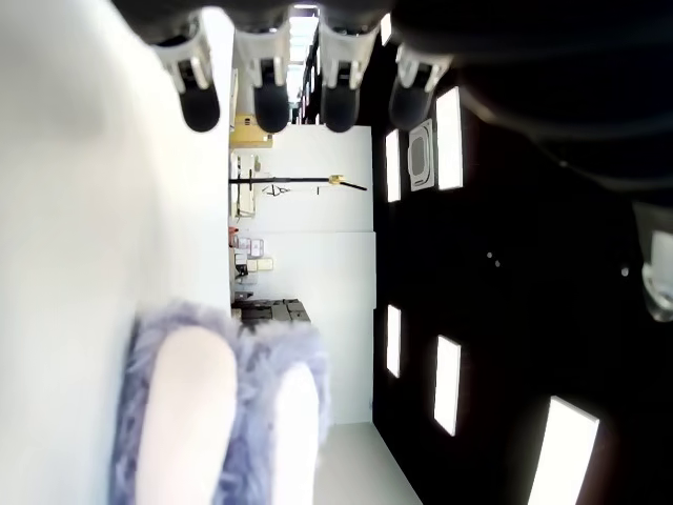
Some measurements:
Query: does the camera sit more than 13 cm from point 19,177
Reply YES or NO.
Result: NO
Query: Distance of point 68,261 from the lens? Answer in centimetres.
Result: ~7.2 cm
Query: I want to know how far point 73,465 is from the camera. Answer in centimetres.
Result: ~6.3 cm
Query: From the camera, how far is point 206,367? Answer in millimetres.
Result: ~110 mm
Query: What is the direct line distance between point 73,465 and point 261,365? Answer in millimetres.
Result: ~71 mm
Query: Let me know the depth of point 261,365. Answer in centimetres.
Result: ~12.8 cm
